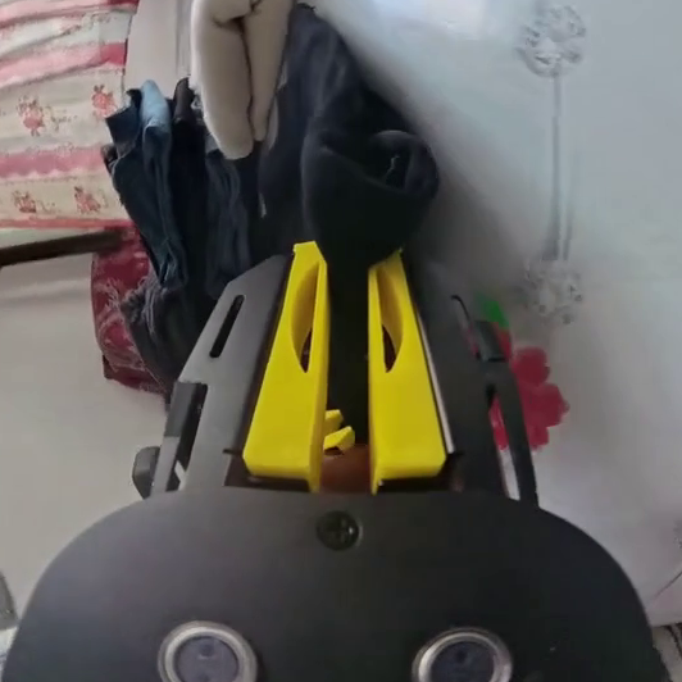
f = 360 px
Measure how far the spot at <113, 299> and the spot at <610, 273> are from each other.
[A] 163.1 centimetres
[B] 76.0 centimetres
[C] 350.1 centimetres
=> [A] 163.1 centimetres
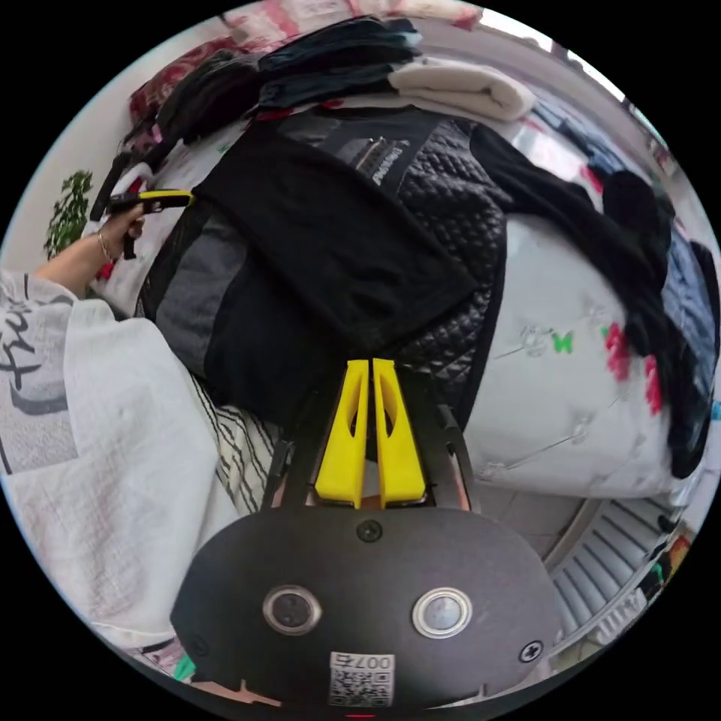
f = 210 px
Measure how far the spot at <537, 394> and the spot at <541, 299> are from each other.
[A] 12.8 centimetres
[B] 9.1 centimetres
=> [B] 9.1 centimetres
